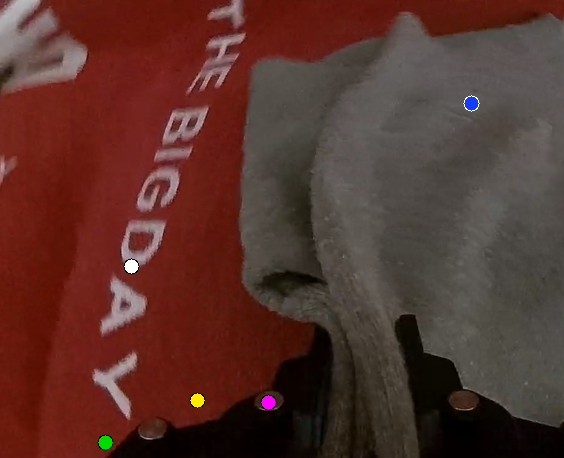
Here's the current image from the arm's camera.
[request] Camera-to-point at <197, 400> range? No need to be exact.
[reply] 158 millimetres
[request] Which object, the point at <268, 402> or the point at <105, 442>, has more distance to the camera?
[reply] the point at <105, 442>
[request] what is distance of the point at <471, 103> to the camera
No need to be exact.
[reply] 159 millimetres
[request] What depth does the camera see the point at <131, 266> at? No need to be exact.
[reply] 206 millimetres
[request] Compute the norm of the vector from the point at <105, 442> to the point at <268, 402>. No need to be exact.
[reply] 149 millimetres
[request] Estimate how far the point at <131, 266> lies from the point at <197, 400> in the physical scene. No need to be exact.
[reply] 86 millimetres
